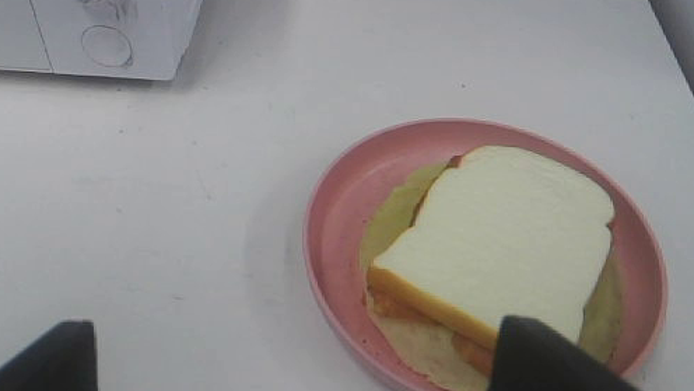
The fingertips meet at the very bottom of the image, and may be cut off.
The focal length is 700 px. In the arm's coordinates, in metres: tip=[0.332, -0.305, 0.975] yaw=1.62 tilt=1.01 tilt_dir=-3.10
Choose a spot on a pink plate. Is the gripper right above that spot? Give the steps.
Pink plate: at (339, 216)
Going straight down, the gripper lands: below the picture
Gap right in the picture ≈ 0.038 m
Gap up in the picture ≈ 0.207 m
Picture right, in the arm's axes = (cos(yaw), sin(yaw)) = (cos(1.62), sin(1.62)) = (-0.049, 0.999)
Picture up, in the arm's axes = (-sin(yaw), cos(yaw)) = (-0.999, -0.049)
Move = gap right · picture right + gap up · picture up = 0.038 · (-0.049, 0.999) + 0.207 · (-0.999, -0.049) = (-0.209, 0.028) m
New position = tip + move = (0.332, -0.305) + (-0.209, 0.028) = (0.123, -0.277) m
Distance to move = √((-0.209)² + 0.028²) = 0.211 m
Lined up (within 0.02 m)? 0.211 ≥ 0.02, so no
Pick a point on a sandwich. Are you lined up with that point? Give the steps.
Sandwich: at (498, 241)
Going straight down, the gripper lands: below the picture
Gap right in the picture ≈ 0.120 m
Gap up in the picture ≈ 0.159 m
Picture right, in the arm's axes = (cos(yaw), sin(yaw)) = (cos(1.62), sin(1.62)) = (-0.049, 0.999)
Picture up, in the arm's axes = (-sin(yaw), cos(yaw)) = (-0.999, -0.049)
Move = gap right · picture right + gap up · picture up = 0.120 · (-0.049, 0.999) + 0.159 · (-0.999, -0.049) = (-0.165, 0.112) m
New position = tip + move = (0.332, -0.305) + (-0.165, 0.112) = (0.167, -0.193) m
Distance to move = √((-0.165)² + 0.112²) = 0.199 m
Lined up (within 0.02 m)? 0.199 ≥ 0.02, so no
